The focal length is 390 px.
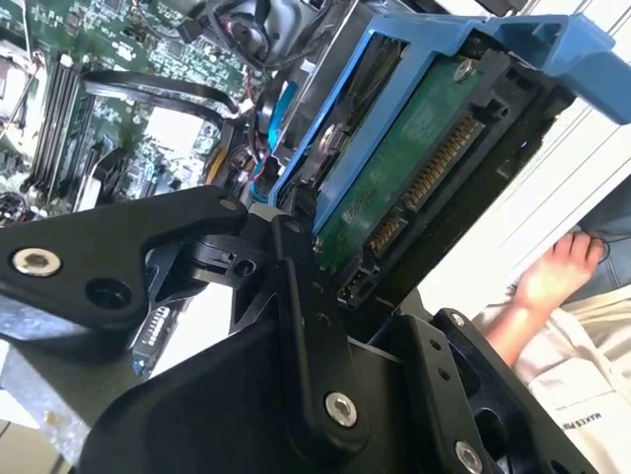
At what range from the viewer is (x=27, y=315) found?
58 mm

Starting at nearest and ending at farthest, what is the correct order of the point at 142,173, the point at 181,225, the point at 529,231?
the point at 181,225, the point at 142,173, the point at 529,231

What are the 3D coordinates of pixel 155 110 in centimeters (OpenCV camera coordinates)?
(-14.8, -11.8, 36.3)

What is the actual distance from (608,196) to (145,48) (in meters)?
0.647

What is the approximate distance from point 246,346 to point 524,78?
7.9cm

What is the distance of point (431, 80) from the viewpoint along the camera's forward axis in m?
0.109

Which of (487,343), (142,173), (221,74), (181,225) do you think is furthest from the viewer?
(142,173)

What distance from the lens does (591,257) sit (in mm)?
617

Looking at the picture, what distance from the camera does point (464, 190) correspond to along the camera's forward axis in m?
0.091

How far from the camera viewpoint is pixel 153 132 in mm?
376

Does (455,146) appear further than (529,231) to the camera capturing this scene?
No

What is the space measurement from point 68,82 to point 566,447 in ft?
1.376

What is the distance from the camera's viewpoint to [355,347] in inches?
3.55

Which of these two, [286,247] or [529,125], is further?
[286,247]

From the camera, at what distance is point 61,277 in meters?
0.063

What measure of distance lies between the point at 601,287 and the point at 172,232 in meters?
0.780

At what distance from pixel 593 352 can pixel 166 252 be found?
70.9 cm

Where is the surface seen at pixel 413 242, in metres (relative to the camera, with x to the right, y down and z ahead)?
(0.025, 0.002, 0.100)

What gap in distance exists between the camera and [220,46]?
1.110 ft

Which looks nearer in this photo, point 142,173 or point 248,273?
point 248,273

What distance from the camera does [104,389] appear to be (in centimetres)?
6.1

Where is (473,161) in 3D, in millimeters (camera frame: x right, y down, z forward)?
(36, -17, 88)

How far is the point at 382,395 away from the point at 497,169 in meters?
0.056
